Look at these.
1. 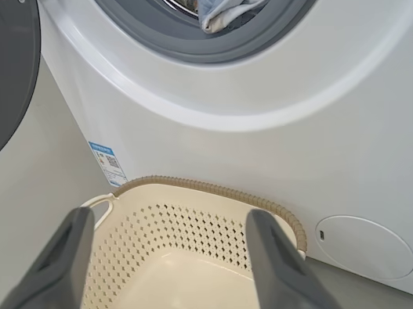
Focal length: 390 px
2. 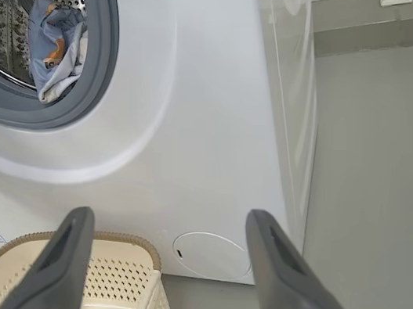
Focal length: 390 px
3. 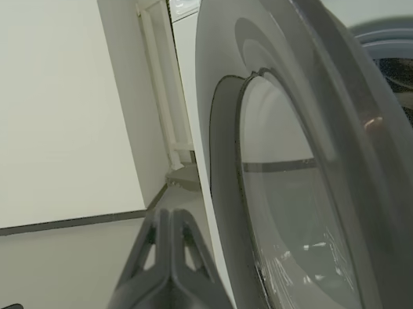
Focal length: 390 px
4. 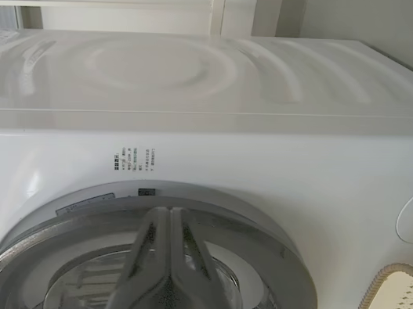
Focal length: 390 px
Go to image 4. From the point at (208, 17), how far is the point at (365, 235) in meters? 0.796 m
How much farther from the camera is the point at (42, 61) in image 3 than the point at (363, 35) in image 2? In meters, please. 0.629 m
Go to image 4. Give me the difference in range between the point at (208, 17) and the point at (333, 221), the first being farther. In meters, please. 0.615 m
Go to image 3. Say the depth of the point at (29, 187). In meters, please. 1.661 m
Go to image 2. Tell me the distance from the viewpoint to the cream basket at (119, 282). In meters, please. 0.534 m
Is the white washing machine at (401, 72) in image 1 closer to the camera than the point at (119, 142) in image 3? yep
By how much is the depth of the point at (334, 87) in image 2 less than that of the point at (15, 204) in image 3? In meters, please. 0.765 m
